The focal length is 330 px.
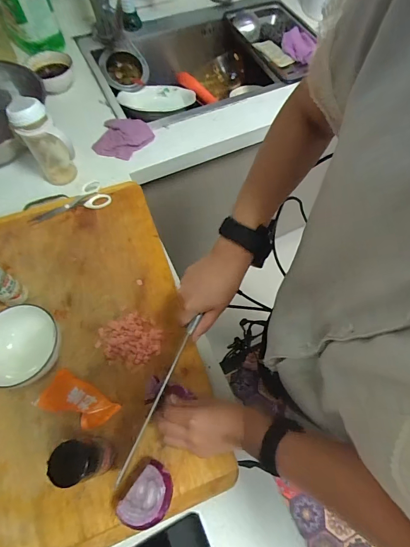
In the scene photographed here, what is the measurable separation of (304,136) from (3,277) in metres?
0.467

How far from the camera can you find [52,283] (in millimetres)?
586

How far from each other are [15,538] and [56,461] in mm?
165

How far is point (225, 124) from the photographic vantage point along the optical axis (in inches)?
30.67

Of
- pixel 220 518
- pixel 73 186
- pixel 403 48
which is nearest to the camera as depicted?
pixel 403 48

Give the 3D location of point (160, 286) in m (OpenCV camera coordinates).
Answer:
(-0.075, 0.020, 0.593)

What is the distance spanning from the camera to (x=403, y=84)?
0.187 m

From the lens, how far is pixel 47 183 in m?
0.697

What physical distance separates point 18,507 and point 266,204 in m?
0.480

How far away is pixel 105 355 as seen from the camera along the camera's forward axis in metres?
0.530

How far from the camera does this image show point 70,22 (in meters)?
0.864

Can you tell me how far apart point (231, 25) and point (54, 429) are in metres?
1.067

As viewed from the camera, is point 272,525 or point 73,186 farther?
point 73,186

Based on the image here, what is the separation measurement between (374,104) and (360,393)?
0.672 feet

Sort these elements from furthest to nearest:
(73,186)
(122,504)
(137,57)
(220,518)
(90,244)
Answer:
(137,57) → (73,186) → (90,244) → (220,518) → (122,504)

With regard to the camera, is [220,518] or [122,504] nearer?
[122,504]

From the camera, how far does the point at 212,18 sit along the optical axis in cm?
90.7

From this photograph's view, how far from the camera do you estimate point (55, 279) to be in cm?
58.8

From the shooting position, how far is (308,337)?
0.349m

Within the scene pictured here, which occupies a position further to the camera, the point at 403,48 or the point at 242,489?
the point at 242,489

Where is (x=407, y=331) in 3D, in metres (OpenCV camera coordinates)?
(0.127, 0.035, 0.199)

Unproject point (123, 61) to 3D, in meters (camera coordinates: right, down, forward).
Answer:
(-0.217, -0.578, 0.888)

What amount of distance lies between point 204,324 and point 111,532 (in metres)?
0.278
